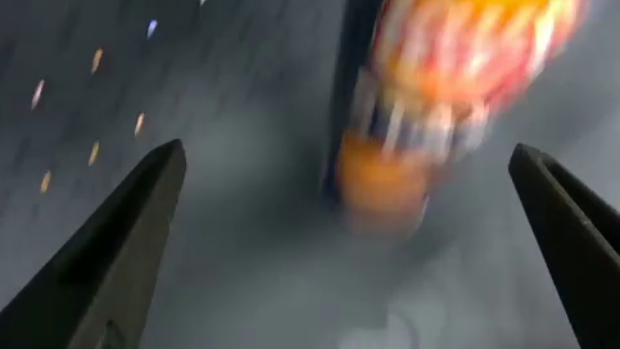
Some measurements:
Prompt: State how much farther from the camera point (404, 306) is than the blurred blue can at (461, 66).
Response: 5.1 inches

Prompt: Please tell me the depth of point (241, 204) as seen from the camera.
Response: 9.9 inches

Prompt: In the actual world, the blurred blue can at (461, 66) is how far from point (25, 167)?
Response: 8.6 inches

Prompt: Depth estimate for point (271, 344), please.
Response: 8.5 inches

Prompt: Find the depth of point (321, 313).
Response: 8.7 inches

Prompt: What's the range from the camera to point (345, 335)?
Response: 8.5 inches

